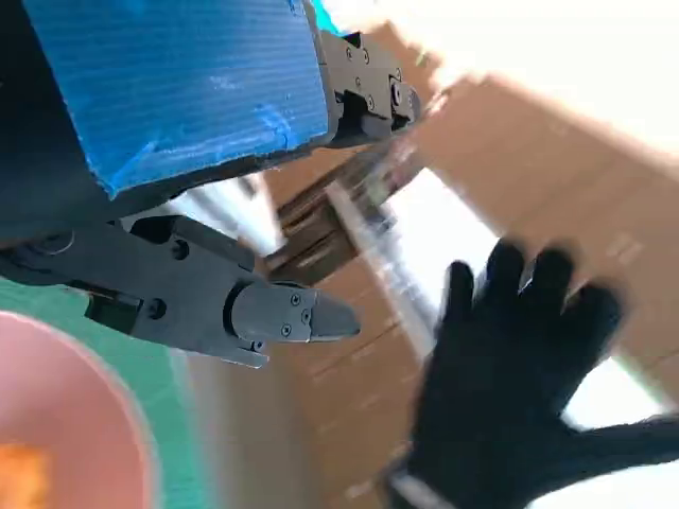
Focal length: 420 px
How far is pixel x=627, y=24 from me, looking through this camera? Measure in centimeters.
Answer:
265.7 centimeters
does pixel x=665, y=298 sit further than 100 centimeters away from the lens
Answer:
yes
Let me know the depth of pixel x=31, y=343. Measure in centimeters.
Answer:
27.7 centimeters
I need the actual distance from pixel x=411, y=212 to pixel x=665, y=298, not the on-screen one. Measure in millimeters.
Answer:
1461 millimeters
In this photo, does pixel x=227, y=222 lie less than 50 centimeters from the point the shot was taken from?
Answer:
no
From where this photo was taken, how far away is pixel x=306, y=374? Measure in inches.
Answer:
91.7 inches
